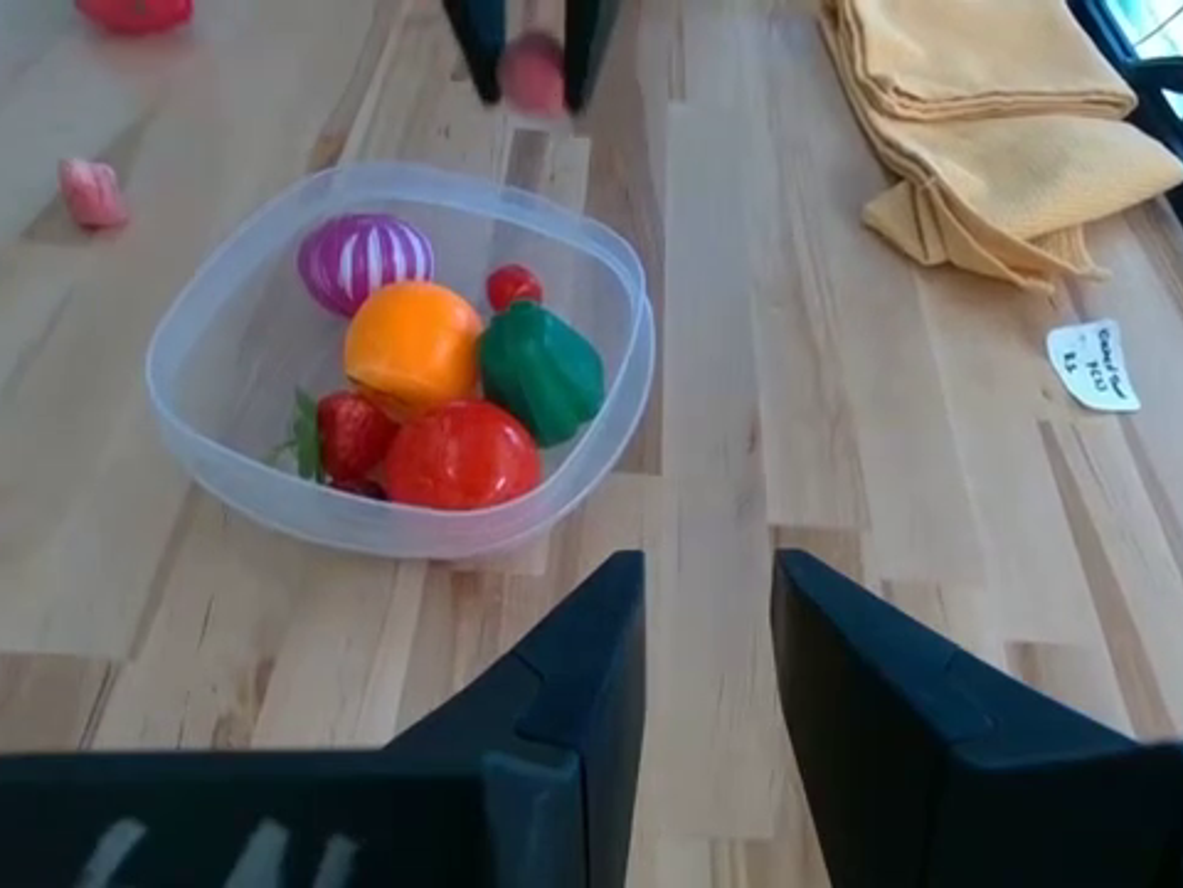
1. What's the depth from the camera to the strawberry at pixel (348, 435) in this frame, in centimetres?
About 29.2 centimetres from the camera.
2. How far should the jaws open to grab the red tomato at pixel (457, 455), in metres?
Maybe 0.039 metres.
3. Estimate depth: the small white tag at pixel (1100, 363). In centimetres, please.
I'd estimate 40.3 centimetres.
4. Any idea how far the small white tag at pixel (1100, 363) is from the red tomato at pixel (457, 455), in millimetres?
They're about 325 millimetres apart.
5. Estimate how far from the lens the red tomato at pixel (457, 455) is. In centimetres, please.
The camera is 27.6 centimetres from the red tomato at pixel (457, 455).
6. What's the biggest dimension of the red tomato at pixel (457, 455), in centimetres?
I make the red tomato at pixel (457, 455) about 5.5 centimetres.
